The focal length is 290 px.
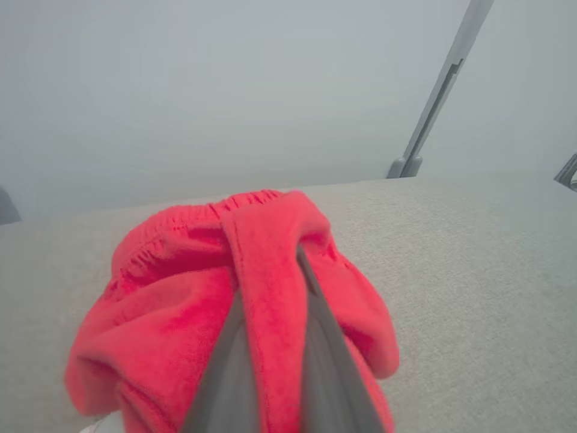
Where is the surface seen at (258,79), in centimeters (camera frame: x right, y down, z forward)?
(-5.7, -25.9, 56.8)

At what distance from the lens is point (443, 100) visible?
0.771 metres

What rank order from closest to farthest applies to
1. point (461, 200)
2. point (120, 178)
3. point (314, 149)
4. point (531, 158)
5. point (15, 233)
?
point (15, 233), point (461, 200), point (120, 178), point (314, 149), point (531, 158)

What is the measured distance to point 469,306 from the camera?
268mm

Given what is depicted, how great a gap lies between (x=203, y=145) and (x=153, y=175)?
4.77 inches

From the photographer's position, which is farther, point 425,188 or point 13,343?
point 425,188

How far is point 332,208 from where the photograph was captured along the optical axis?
1.182 ft

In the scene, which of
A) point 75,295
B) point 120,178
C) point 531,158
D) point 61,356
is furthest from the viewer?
point 531,158

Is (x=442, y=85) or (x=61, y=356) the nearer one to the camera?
(x=61, y=356)

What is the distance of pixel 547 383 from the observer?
0.223 metres

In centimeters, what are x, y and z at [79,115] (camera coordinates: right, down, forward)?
(-35.3, -17.2, 49.1)

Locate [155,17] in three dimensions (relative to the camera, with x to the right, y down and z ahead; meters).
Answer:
(-0.201, -0.302, 0.448)

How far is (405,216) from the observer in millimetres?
369

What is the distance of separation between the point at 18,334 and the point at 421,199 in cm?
44.4

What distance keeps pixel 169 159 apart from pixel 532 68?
0.996 m

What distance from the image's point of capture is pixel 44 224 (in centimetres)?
28.3

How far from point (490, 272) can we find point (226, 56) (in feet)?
1.683

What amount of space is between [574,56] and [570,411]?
109.5cm

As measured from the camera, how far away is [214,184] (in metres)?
0.682

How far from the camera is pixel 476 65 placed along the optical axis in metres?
0.744

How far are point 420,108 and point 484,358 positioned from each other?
2.251 ft

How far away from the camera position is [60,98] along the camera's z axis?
1.523ft

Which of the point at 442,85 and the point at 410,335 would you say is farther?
the point at 442,85
